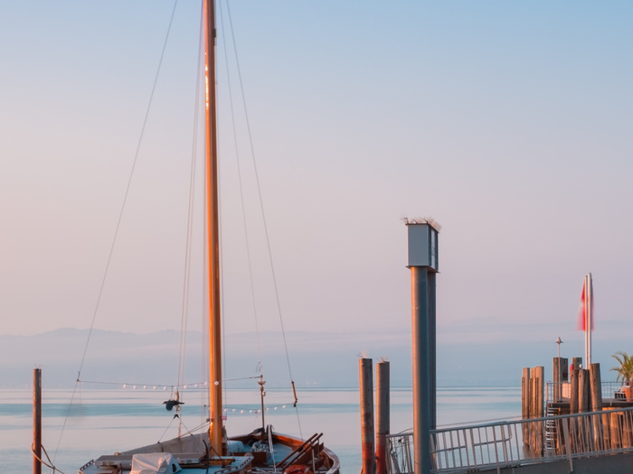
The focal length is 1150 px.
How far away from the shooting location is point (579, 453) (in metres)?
21.4

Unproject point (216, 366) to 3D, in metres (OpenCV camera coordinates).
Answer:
(-2.12, 2.78, 24.70)

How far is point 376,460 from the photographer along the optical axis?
70.3ft

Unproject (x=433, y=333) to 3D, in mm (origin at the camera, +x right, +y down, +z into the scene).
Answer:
(2259, 1864, 21895)

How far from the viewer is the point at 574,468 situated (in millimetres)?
21399

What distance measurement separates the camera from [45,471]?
173 feet

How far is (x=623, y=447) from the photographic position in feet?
72.7

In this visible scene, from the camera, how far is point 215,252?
25739 millimetres

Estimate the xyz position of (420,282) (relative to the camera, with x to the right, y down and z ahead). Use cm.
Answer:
(201, 87, 2184)

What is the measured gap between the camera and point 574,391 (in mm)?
41010

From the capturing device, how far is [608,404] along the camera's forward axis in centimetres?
4855

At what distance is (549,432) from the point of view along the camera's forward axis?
42.1 metres

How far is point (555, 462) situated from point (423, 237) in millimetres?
4995
